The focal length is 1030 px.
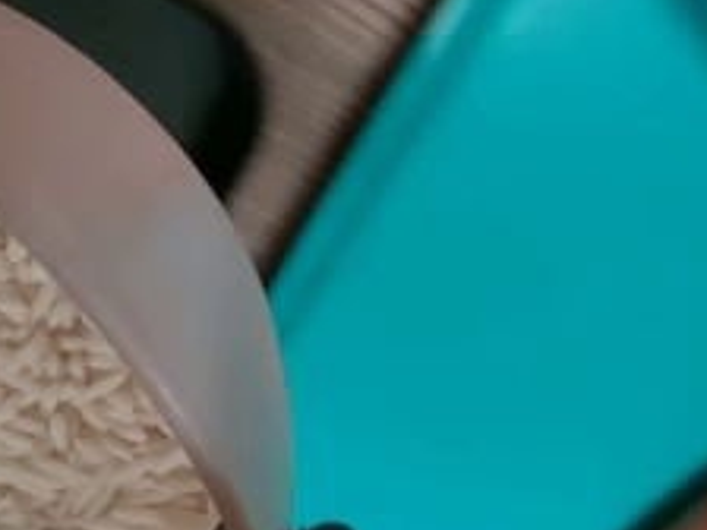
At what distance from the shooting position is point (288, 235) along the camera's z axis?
0.281 metres

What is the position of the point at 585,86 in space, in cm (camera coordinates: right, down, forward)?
(6.0, -4.7, 27.1)

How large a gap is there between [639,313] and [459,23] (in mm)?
102

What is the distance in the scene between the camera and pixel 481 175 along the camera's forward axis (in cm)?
27.8

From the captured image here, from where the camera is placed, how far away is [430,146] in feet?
0.897

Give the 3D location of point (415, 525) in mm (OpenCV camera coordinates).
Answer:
(18, 79, 321)

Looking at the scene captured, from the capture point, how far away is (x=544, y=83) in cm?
27.0

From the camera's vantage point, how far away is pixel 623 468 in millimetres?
319

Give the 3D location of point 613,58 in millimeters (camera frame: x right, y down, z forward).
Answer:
(67, -54, 269)

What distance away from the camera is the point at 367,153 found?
0.257 metres

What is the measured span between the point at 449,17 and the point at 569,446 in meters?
0.137

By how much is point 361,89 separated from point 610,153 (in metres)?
0.070

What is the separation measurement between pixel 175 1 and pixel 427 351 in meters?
0.121

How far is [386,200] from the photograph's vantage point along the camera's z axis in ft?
0.912

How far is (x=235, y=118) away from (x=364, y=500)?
0.408 feet

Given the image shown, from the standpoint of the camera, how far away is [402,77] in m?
0.252

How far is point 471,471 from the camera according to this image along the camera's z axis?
315mm
